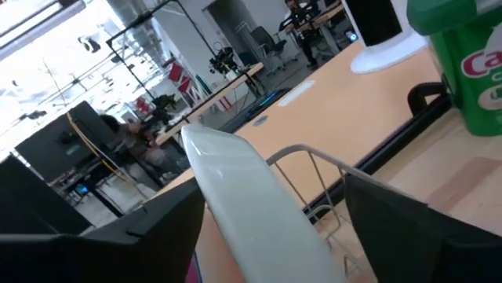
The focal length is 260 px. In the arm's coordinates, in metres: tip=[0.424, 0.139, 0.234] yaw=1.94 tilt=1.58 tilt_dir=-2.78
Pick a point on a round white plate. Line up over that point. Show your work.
Round white plate: pixel (251, 205)
Spot straight below the gripper: (277, 188)
Error right in the image: about -0.010 m
Error up in the image: about -0.013 m
Image right, in the arm's axes = (cos(yaw), sin(yaw)) = (cos(1.94), sin(1.94)) = (-0.361, 0.933)
Image up, in the arm's axes = (-sin(yaw), cos(yaw)) = (-0.933, -0.361)
Move = error right * image right + error up * image up = -0.010 * (-0.361, 0.933) + (-0.013) * (-0.933, -0.361) = (0.016, -0.005) m
New position = tip + move = (0.424, 0.139) + (0.016, -0.005) = (0.440, 0.134) m
Distance to move = sqrt(0.016^2 + (-0.005)^2) = 0.017 m
Lined up before moving (within 0.02 m)? 0.017 < 0.02, so yes
